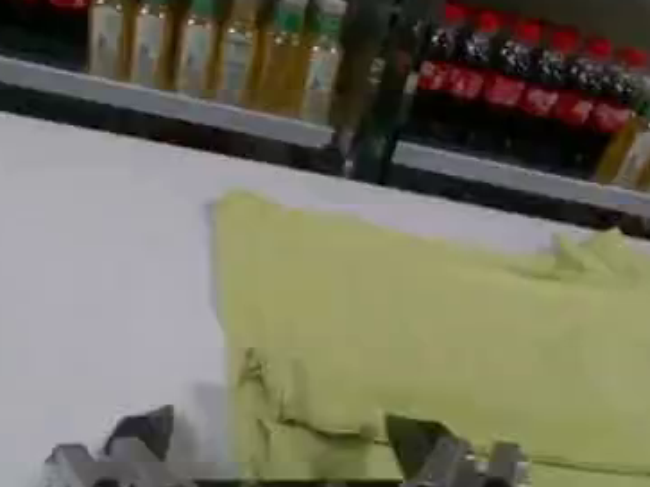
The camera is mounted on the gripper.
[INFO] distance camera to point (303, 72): 103.6 cm
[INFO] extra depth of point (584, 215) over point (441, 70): 37.1 cm
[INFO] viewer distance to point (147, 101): 96.9 cm
